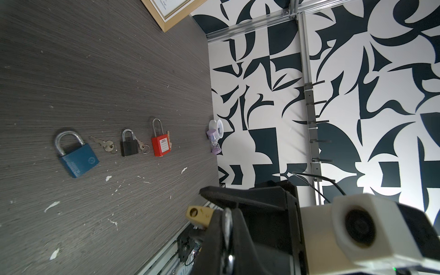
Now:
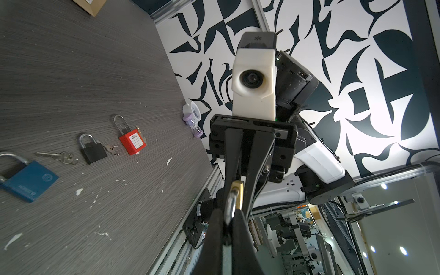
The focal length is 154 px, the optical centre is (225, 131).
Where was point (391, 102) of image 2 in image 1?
[428, 189]
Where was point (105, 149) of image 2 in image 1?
[138, 146]
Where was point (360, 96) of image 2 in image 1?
[392, 170]
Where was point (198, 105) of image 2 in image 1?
[223, 123]
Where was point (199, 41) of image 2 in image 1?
[242, 67]
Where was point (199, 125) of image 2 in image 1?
[219, 142]
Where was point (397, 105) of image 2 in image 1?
[434, 194]
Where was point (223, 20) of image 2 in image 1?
[269, 55]
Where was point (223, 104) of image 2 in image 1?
[247, 130]
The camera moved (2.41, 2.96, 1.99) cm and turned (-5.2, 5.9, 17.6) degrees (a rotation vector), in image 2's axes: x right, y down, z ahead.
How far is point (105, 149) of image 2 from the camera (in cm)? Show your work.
In image 1: (138, 146)
Lens distortion: small
Without the rotation = (138, 146) rotated by (5.2, -5.9, -17.6) degrees = (124, 162)
Parallax in x = 124 - 105 = 19 px
Pixels from centre = 124 - 225 = -101 px
Depth = (focal length * move right - pixels from centre * move ahead) / parallax = (154 * 2.41 - (-101) * 1.99) / 19 = (371.14 - (-200.99)) / 19 = 572.13 / 19 = 30.1 cm
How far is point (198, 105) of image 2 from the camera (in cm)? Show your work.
In image 1: (223, 123)
Lens distortion: small
Without the rotation = (223, 123) rotated by (5.2, -5.9, -17.6) degrees = (203, 112)
Parallax in y = 112 - 105 = 7 px, too small to triangulate
Depth ≈ 78.9 cm
